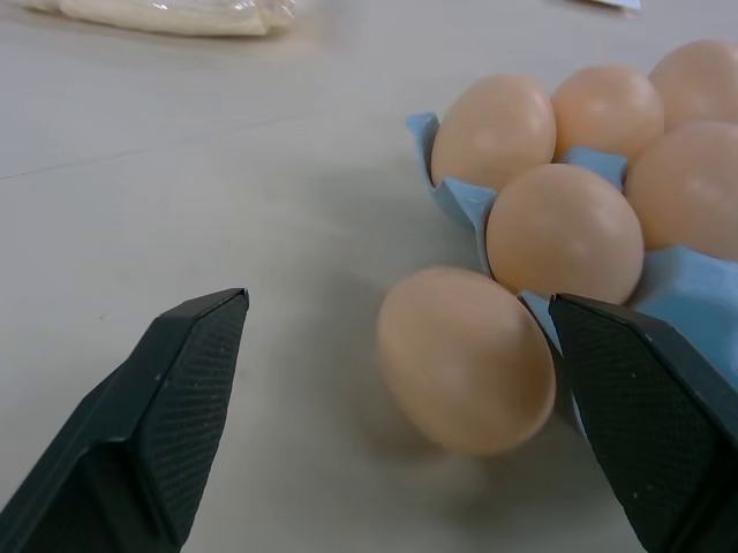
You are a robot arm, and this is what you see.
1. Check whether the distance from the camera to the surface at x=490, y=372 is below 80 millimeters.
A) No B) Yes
A
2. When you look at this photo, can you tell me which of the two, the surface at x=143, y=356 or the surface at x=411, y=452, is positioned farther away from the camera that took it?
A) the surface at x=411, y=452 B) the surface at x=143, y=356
A
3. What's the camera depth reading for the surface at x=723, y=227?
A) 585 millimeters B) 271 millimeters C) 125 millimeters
C
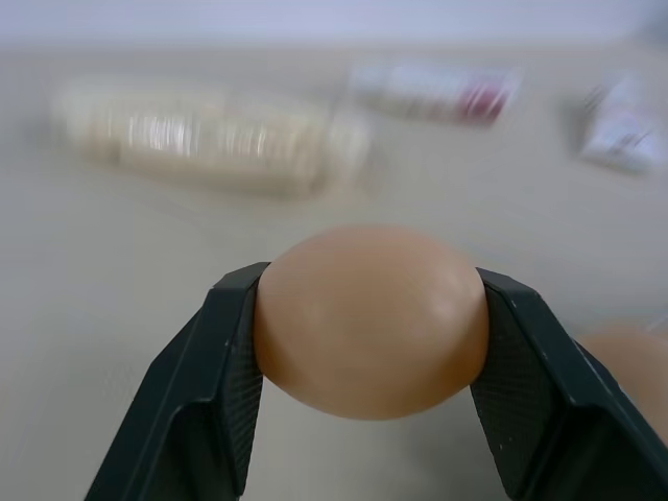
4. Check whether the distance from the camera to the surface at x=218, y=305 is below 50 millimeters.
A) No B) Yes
A
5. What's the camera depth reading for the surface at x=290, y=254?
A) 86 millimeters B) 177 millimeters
A
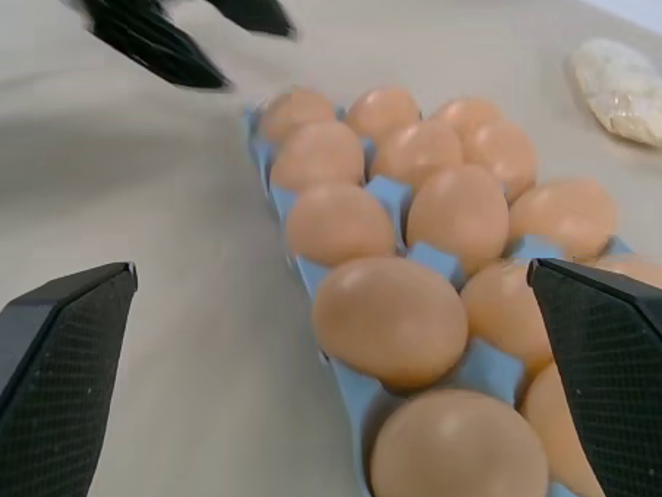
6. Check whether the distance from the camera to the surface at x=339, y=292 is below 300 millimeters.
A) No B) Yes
B
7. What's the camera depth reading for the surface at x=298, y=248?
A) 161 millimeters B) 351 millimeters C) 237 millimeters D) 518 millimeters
C
